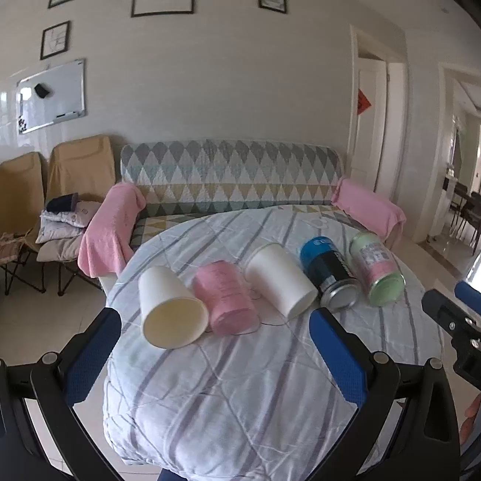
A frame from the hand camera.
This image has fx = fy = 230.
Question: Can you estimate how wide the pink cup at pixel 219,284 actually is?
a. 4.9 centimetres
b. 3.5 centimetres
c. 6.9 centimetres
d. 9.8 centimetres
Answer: a

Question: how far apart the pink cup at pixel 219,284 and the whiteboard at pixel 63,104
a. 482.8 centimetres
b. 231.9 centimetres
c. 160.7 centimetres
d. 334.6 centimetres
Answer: c

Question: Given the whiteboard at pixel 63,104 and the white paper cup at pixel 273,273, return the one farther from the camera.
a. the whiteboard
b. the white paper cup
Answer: a

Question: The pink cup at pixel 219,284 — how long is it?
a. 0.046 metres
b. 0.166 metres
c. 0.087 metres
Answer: c

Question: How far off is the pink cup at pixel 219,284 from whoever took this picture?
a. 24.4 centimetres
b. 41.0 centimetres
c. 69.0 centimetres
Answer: a

